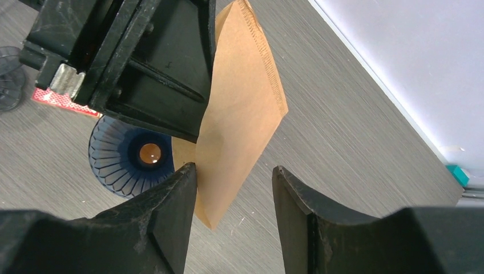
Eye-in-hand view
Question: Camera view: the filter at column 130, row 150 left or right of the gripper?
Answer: left

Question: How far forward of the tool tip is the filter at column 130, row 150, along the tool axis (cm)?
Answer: 8.7

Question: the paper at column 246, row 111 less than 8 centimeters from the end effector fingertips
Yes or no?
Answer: Yes.

